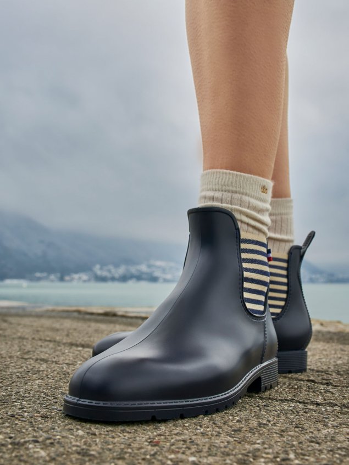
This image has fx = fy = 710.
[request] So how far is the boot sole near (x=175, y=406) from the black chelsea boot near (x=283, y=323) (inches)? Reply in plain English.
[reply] As the crow flies, the boot sole near (x=175, y=406) to the black chelsea boot near (x=283, y=323) is 13.1 in.
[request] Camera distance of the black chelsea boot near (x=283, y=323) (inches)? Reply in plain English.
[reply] Seen from the camera, the black chelsea boot near (x=283, y=323) lies at a depth of 38.2 in.
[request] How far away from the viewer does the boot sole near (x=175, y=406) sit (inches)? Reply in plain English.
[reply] The depth of the boot sole near (x=175, y=406) is 26.6 in.
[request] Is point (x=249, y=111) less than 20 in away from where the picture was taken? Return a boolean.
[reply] False
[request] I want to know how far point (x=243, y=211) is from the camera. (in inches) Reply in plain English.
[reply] Seen from the camera, point (x=243, y=211) lies at a depth of 31.6 in.
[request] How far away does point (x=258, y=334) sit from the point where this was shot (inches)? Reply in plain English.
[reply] From the lens, point (x=258, y=334) is about 31.3 in away.
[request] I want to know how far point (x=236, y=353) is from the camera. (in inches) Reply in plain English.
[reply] The camera's distance to point (x=236, y=353) comes out to 29.3 in.
